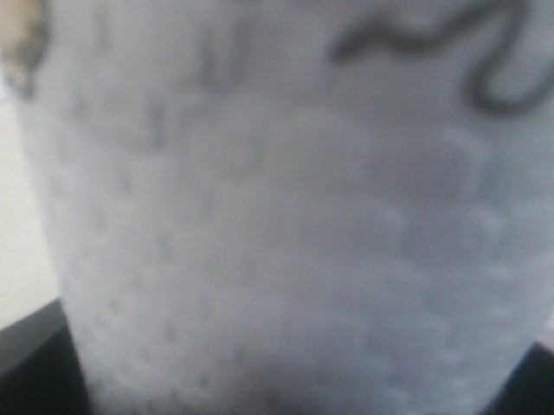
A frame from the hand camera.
Need depth of point (95,309) from the camera. I need it in inches.
Roughly 2.6 inches from the viewpoint.
Can you measure point (144,257) to point (485,347) (inches)?
I'd say 2.0 inches.
Which is further off, point (48,289) or point (133,392)?
That would be point (48,289).
How far away does point (144,257) sit from the point where this was shot (inches)?
I'd estimate 2.3 inches.
How far apart, point to point, are point (133,392) and point (48,289) (inches)?
Around 9.2 inches, point to point.
How much is the distance from point (116,315) to point (374,367) (inches)?
Around 1.5 inches, point to point.
Estimate depth: point (374,367). I need it in inches.
About 2.4 inches.
